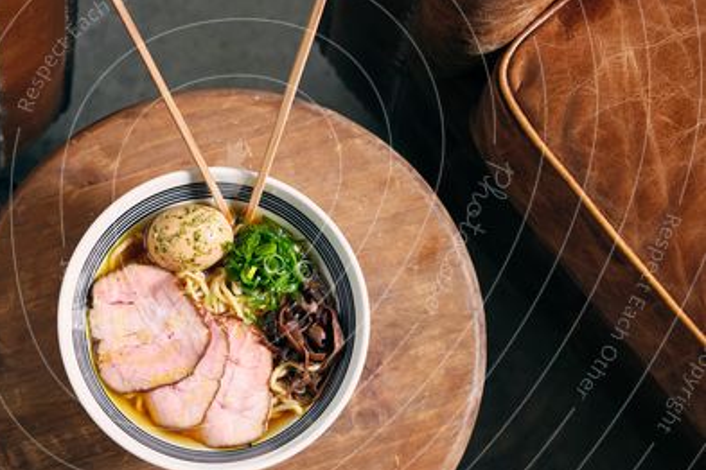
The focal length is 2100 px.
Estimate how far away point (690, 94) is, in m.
1.46
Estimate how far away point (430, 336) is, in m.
1.39
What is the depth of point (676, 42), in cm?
147.7
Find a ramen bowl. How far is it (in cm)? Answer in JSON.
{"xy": [184, 447], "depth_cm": 131.3}
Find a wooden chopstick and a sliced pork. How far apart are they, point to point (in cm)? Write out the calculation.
Wooden chopstick: at (169, 101), depth ≈ 132.0 cm
Sliced pork: at (144, 329), depth ≈ 134.3 cm
Gap across the image ≈ 14.6 cm
Depth gap = 134.3 − 132.0 = 2.3 cm
Straight-line distance = √(gap across the image² + depth gap²) = √(14.6² + 2.3²) = 14.8 cm
